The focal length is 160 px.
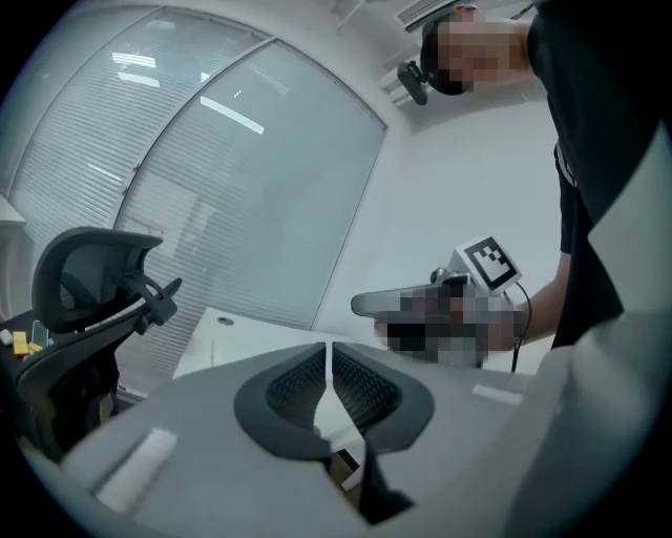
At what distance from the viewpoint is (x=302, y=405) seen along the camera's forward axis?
7.7 centimetres

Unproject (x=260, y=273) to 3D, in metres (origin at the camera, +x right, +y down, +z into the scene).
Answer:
(-0.341, 0.031, 0.695)

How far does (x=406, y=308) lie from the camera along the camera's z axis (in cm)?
15.1

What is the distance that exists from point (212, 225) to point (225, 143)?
372mm

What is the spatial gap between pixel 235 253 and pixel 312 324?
55.6cm

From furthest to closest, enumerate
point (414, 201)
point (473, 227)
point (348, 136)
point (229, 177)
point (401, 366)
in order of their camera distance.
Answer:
point (414, 201) > point (348, 136) > point (473, 227) > point (229, 177) > point (401, 366)

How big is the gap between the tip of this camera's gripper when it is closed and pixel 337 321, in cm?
84.1

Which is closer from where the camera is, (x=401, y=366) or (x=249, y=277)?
(x=401, y=366)

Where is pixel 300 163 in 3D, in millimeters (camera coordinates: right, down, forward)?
(-171, -528, 712)

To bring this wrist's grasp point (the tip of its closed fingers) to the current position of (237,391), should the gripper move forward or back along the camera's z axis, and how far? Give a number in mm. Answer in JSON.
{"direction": "back", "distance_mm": 63}

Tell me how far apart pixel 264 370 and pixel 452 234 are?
0.973 meters

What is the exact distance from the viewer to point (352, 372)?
83mm

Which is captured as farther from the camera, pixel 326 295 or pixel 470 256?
pixel 326 295

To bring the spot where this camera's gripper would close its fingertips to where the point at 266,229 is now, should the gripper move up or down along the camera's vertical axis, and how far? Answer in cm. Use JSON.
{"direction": "up", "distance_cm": 22.4}

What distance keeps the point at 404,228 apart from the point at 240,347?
104.1 cm

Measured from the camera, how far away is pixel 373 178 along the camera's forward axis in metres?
0.960

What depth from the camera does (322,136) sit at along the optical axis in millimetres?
747

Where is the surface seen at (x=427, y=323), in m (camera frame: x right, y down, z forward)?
(0.092, 0.055, 0.138)

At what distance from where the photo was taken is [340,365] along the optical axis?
0.308 feet

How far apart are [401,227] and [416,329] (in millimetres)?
957

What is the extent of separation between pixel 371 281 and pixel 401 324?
845 mm

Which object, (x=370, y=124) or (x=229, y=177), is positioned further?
(x=370, y=124)

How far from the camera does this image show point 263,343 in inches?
20.18

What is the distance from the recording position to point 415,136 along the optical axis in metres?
1.125

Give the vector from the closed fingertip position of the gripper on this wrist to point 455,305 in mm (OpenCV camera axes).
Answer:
(106, -17, 17)

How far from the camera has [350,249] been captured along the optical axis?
923mm

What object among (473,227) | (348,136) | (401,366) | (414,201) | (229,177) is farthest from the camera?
(414,201)
